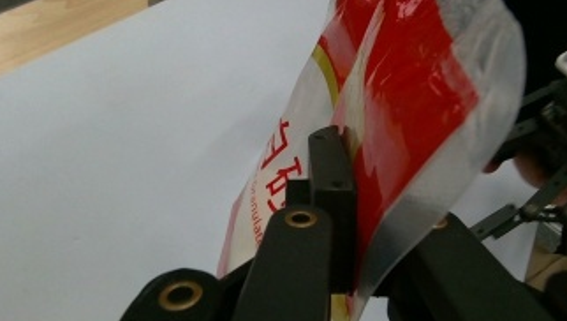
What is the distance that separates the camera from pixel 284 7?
50.4 centimetres

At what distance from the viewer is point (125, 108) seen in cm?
36.2

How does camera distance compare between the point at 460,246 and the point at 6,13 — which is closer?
the point at 460,246

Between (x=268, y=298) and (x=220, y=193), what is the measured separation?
291 mm

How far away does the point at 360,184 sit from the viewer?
85mm

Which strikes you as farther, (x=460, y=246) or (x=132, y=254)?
(x=132, y=254)

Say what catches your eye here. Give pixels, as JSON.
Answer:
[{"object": "film", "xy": [388, 108]}]

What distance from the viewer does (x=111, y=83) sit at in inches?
14.64

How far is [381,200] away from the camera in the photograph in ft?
0.25

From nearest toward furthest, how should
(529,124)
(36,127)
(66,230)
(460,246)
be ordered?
(460,246)
(529,124)
(66,230)
(36,127)

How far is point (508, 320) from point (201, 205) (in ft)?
0.98

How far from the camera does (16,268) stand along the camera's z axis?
0.892ft

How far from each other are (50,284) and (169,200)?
0.330 feet

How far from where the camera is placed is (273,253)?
6.6 cm

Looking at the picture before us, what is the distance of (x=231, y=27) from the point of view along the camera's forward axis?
0.46m

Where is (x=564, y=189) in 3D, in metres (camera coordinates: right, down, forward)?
(0.190, 0.020, 0.248)

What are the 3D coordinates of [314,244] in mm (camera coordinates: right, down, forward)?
(6, 15, 68)
